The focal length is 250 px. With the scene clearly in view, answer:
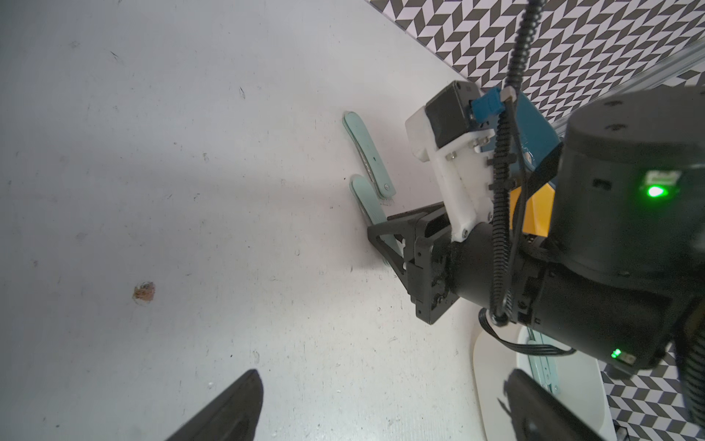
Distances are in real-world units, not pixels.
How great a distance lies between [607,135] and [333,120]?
0.240 meters

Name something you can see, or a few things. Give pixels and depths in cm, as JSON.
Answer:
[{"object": "mint knife", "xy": [544, 368], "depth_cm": 40.4}]

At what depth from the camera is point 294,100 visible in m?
0.248

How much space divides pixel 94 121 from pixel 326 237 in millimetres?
167

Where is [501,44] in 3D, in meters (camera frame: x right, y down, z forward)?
(0.243, -0.346, 0.472)

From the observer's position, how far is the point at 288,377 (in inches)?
7.33

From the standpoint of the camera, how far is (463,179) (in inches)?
6.43

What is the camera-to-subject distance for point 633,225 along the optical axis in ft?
0.326

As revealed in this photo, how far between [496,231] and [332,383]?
169mm

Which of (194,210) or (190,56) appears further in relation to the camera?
(190,56)

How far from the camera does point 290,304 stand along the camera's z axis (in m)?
0.199

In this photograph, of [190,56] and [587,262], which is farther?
[190,56]

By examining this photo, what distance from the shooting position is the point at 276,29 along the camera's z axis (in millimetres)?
256

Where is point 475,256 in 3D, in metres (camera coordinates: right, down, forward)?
(0.069, 0.012, 0.168)

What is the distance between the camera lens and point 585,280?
5.13 inches

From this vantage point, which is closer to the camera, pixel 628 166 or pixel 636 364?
pixel 628 166

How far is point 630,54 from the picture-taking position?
0.520 meters

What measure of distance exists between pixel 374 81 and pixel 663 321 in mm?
346
